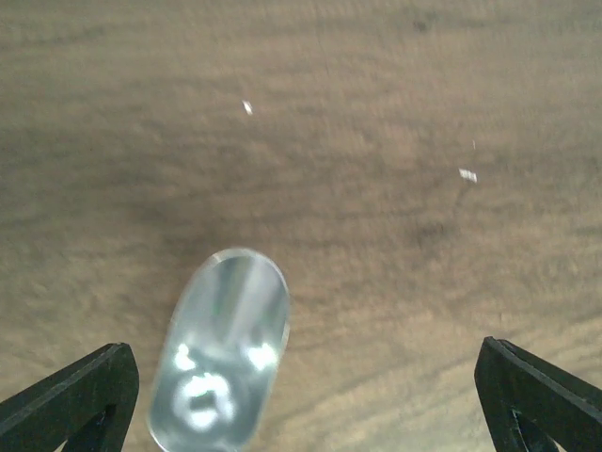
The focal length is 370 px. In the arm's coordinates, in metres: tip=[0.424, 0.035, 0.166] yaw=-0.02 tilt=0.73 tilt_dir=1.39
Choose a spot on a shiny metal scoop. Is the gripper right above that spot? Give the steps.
Shiny metal scoop: pixel (198, 402)
Spot straight below the gripper: (274, 347)
Error right in the image ≈ -0.042 m
Error up in the image ≈ -0.026 m
Image right, in the arm's axes = (cos(yaw), sin(yaw)) = (cos(-0.02), sin(-0.02)) = (1.000, -0.020)
Image up, in the arm's axes = (-sin(yaw), cos(yaw)) = (0.020, 1.000)
Move = error right × image right + error up × image up = -0.042 × (1.000, -0.020) + (-0.026) × (0.020, 1.000) = (-0.043, -0.025) m
Target = tip + move = (0.424, 0.035) + (-0.043, -0.025) = (0.381, 0.010) m
Distance to move = √((-0.043)² + (-0.025)²) = 0.050 m
Lined up (within 0.02 m)? 0.050 ≥ 0.02, so no
